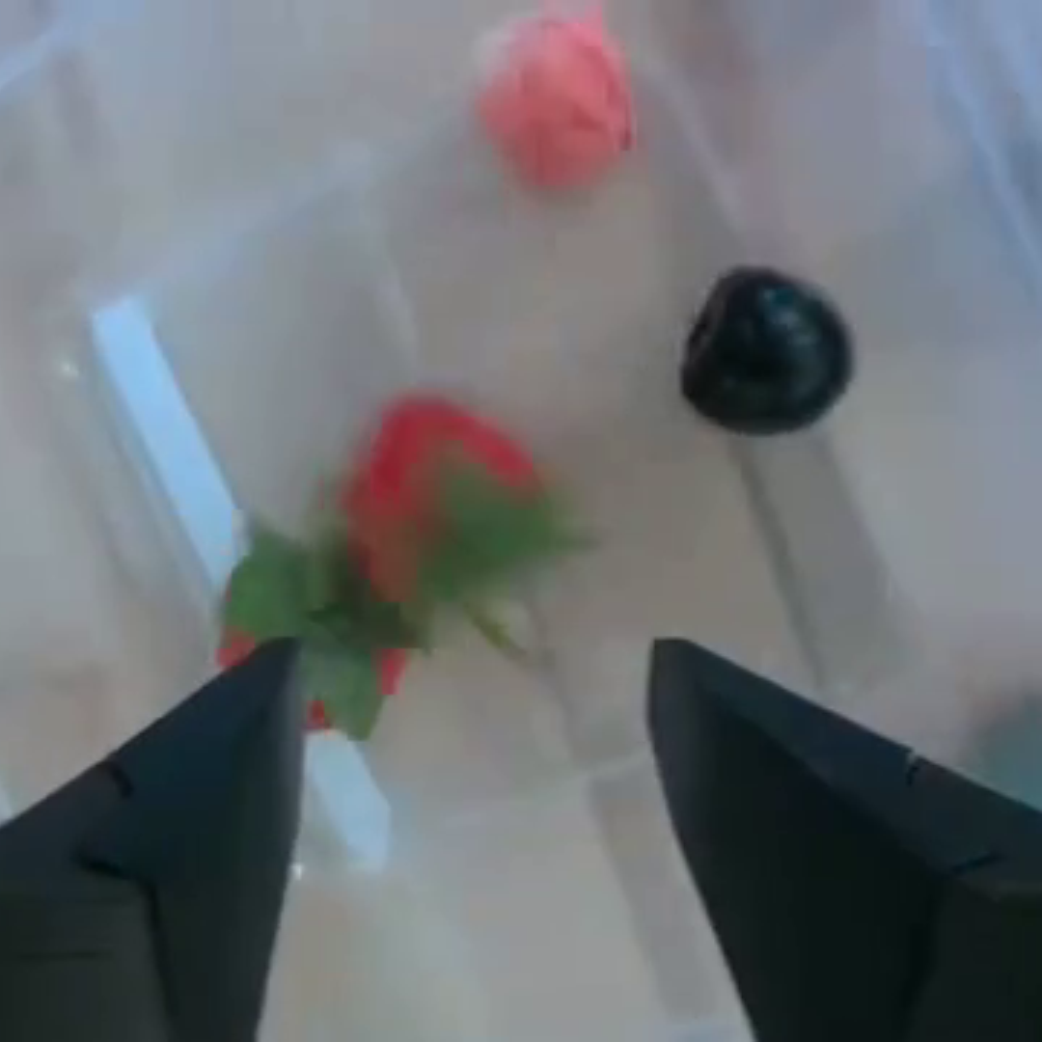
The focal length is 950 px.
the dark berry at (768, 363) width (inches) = 1
